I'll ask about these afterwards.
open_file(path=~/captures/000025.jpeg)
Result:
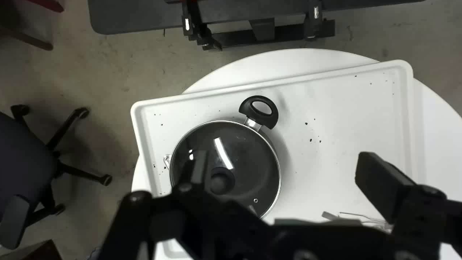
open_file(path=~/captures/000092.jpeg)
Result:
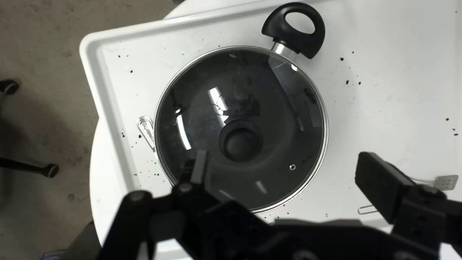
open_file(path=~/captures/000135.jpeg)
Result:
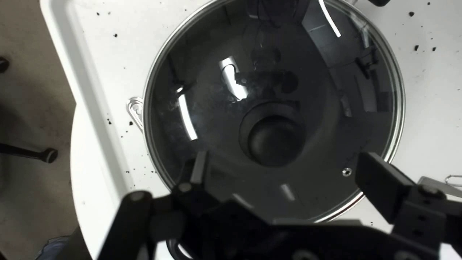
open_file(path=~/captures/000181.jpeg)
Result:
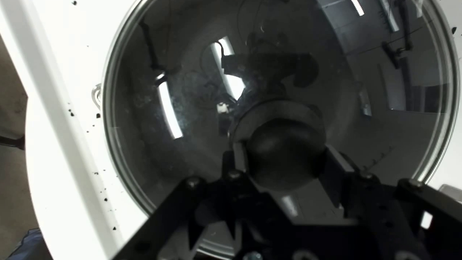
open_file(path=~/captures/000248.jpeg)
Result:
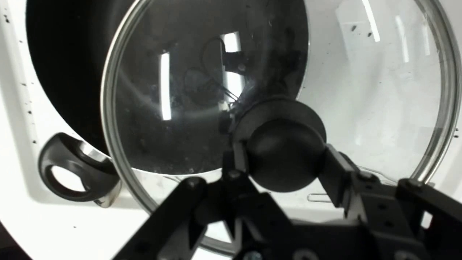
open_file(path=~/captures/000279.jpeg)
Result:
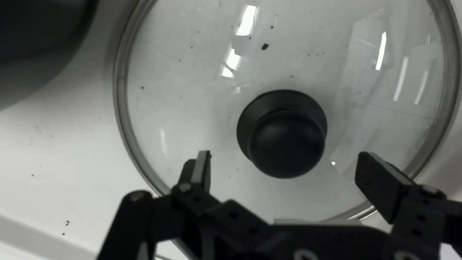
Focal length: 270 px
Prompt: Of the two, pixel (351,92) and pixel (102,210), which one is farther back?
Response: Pixel (102,210).

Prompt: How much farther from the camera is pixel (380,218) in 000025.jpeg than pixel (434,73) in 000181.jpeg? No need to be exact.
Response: 0.5 m.

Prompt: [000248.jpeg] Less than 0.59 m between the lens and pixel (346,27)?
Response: Yep.

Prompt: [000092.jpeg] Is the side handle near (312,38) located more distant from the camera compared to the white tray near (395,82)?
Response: Nope.

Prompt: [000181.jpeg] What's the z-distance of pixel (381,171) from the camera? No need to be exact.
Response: Approximately 0.2 m.

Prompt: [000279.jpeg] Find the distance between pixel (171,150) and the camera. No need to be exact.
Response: Approximately 0.2 m.

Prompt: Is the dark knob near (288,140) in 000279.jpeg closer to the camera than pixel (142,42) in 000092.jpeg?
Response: Yep.

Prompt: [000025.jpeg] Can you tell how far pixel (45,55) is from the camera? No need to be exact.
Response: Approximately 1.6 m.

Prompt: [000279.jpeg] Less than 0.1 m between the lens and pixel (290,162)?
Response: Nope.

